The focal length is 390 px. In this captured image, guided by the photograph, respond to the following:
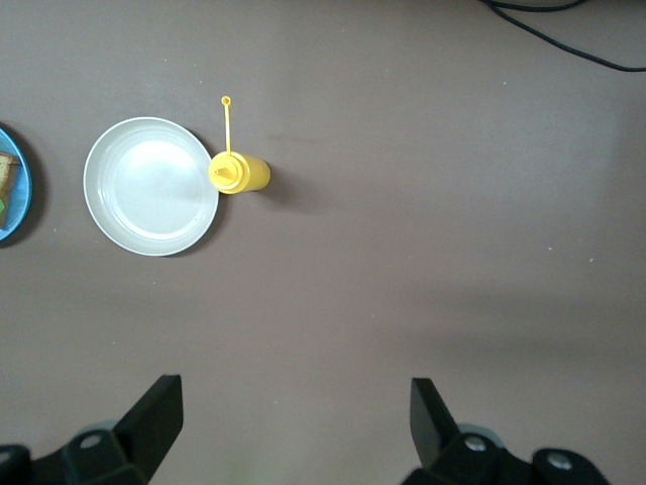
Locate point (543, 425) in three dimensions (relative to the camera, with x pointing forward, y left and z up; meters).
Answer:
(0.613, -0.345, -0.288)

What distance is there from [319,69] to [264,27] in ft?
0.310

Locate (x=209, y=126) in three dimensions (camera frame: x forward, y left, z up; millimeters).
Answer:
(563, 168, 169)

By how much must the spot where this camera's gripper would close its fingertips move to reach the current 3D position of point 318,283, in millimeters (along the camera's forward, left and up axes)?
(427, 0, 0)

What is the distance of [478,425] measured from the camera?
2.025 ft

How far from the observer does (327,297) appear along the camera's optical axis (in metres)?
0.594

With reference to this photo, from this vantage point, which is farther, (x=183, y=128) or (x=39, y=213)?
(x=39, y=213)

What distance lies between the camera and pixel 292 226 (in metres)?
0.579

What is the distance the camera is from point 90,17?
548 mm

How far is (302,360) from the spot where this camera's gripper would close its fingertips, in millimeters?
465

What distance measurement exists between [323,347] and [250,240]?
0.650ft

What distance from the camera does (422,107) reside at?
0.549 meters

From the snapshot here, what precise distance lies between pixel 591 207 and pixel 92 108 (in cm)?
74.2

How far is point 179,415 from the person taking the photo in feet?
0.482

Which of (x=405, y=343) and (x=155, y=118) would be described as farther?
(x=405, y=343)

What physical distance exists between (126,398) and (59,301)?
19.0 cm

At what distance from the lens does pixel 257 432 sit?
635mm

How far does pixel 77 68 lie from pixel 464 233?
612mm

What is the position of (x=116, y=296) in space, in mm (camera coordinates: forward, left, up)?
(609, 328, -82)

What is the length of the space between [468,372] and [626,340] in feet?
0.788

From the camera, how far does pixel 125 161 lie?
0.569m

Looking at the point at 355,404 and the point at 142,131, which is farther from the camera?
the point at 355,404

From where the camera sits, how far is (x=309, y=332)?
60.4 centimetres

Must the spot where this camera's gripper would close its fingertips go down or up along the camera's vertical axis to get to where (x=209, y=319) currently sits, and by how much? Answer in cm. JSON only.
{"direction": "down", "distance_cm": 5.8}

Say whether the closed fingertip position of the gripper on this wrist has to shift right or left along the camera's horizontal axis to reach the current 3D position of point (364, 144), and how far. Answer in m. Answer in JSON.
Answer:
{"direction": "right", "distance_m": 0.067}
